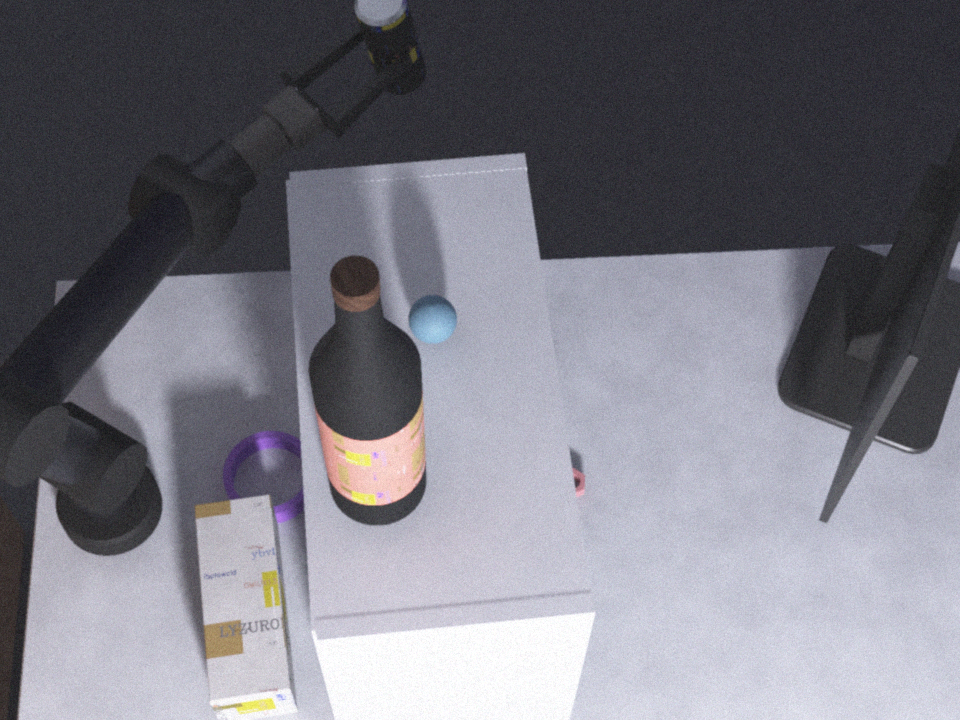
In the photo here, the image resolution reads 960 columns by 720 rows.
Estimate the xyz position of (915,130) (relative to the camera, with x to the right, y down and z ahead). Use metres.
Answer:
(0.769, -0.405, 2.628)

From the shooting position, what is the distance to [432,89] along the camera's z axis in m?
2.659

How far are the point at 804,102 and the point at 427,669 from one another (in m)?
1.739

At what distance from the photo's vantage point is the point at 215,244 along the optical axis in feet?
4.919

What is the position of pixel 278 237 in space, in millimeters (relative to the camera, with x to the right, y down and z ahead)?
(-339, -206, 2502)

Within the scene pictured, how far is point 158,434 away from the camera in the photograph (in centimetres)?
153.1

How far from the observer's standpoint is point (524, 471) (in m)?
1.171

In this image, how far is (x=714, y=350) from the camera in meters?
1.587

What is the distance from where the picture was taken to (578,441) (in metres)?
1.533

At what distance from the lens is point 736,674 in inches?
55.78

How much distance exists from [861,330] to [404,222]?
0.527 meters

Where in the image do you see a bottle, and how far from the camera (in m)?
(368,402), 0.977 m

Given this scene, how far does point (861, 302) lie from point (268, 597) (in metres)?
0.709

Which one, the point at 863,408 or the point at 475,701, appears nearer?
the point at 475,701

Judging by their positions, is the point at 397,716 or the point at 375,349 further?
the point at 397,716

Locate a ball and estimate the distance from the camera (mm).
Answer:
[432, 319], 1193 mm

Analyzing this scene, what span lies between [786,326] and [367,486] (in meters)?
0.676

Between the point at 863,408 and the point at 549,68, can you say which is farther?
the point at 549,68

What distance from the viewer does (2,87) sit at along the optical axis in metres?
2.648
